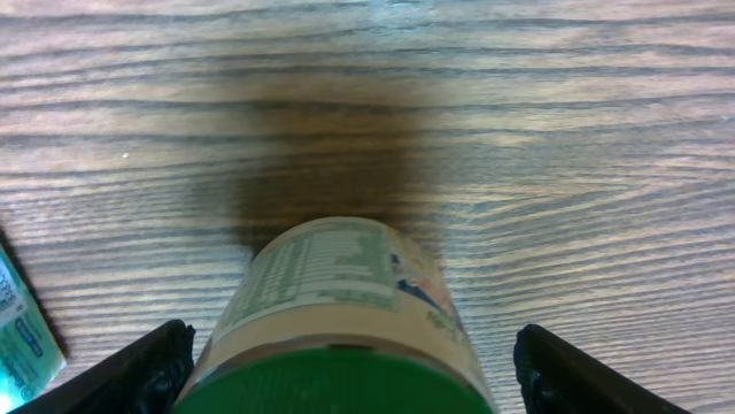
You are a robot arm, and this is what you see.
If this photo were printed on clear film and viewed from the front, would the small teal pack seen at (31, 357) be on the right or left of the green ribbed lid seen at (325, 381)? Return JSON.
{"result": "left"}

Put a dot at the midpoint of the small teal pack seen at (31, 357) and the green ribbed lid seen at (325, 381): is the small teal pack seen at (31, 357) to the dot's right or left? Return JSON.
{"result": "left"}

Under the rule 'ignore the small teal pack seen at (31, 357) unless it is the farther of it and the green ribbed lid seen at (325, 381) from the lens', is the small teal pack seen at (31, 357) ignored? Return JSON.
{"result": "no"}

